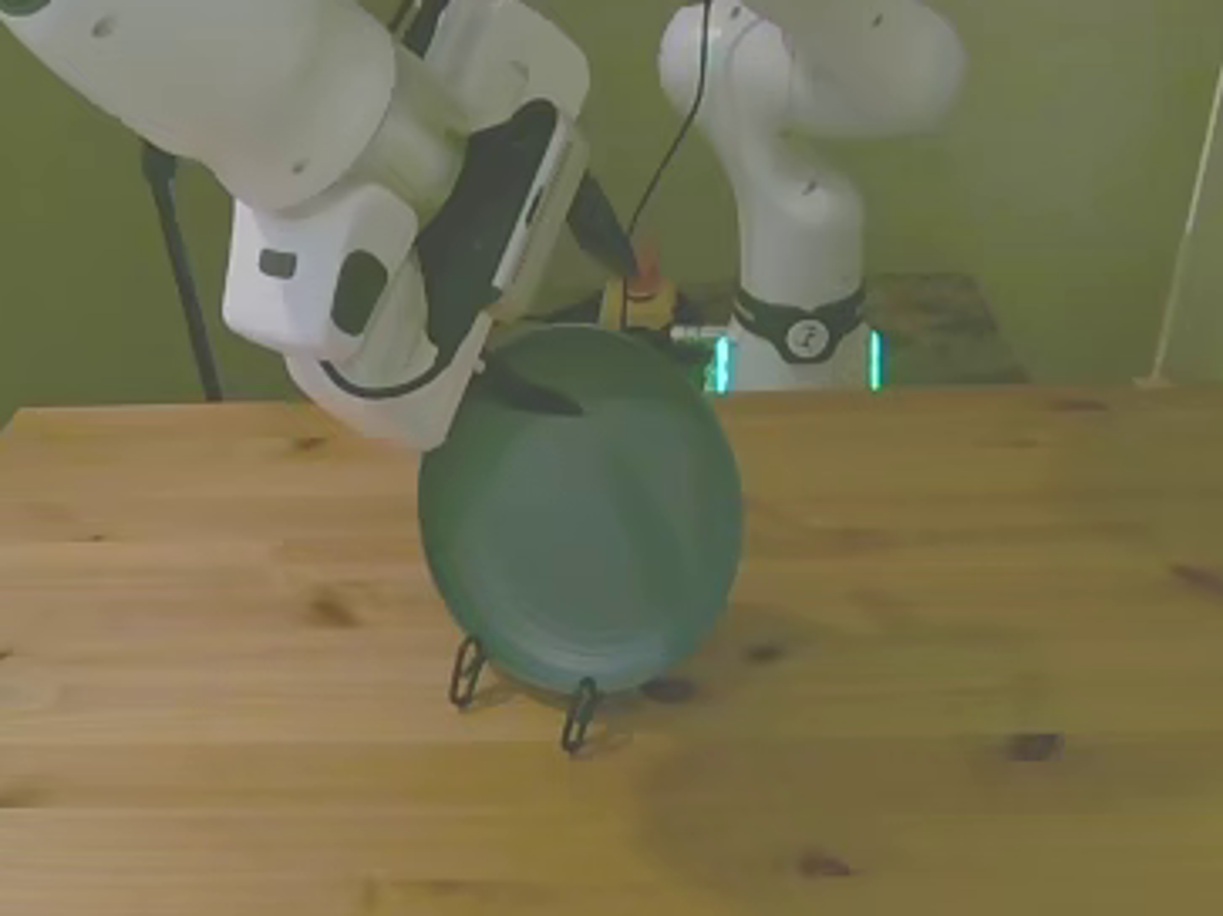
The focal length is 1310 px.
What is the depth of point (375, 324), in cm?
52.6
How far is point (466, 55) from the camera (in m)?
0.54
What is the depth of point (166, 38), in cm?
41.5
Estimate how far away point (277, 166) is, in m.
0.47
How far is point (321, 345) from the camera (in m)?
0.50
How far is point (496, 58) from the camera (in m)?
0.55
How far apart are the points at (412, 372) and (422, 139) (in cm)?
10.5
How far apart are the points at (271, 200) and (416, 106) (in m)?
0.07
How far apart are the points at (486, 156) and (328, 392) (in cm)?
12.4
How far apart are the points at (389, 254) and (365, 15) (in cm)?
8.8
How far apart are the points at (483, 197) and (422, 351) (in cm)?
7.2
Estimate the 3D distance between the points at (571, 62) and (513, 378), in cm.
14.6
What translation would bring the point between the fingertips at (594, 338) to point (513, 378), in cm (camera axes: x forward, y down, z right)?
-5.7, 2.6, -3.8
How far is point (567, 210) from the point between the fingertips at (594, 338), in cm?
7.8
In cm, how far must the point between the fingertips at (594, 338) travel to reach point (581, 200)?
8.0
